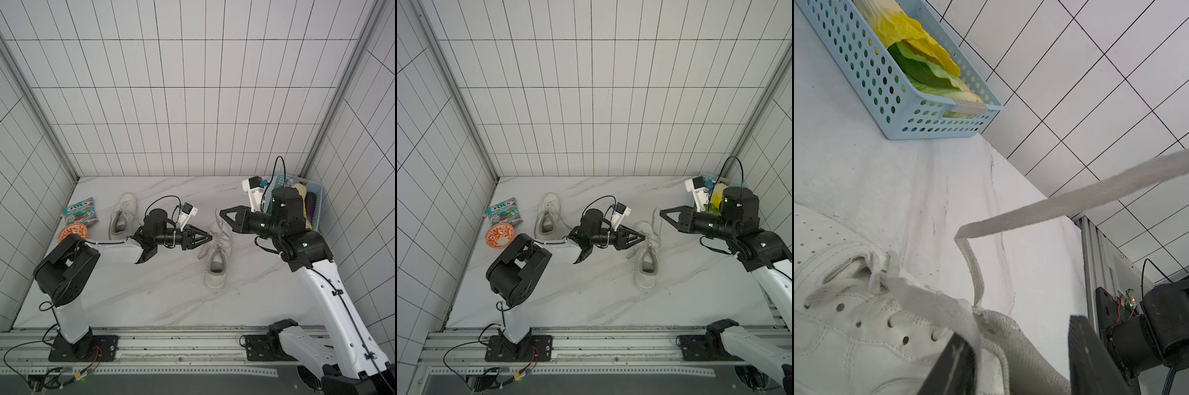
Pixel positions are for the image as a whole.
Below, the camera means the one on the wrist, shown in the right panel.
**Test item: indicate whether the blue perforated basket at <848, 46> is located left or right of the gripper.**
left

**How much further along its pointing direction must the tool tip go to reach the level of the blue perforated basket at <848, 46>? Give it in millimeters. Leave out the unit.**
307

